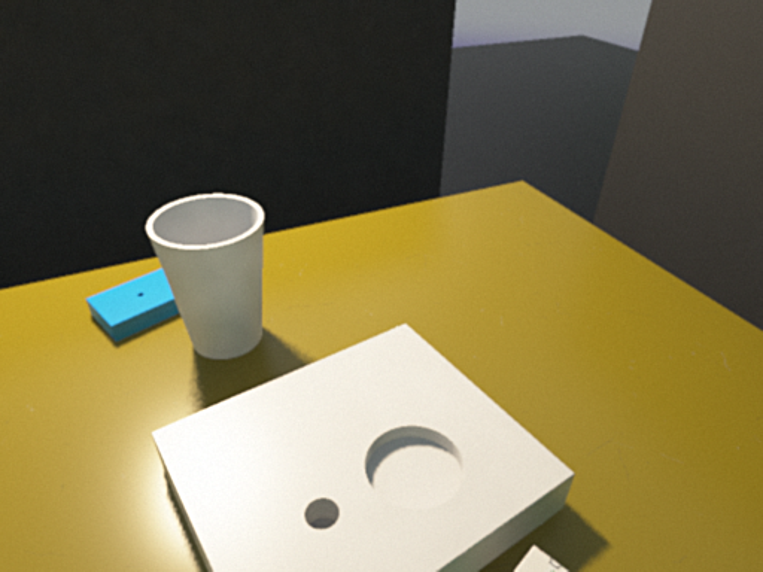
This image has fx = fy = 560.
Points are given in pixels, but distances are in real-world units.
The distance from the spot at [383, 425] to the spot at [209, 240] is 199 mm.
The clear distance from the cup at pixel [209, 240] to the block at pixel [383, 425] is 64 mm.
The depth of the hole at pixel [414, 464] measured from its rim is 10 mm.
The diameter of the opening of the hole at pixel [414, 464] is 55 mm.
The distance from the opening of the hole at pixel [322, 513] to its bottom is 18 mm.
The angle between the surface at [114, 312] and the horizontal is 0°.
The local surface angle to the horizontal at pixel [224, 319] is 84°.
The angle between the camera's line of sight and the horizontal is 35°.
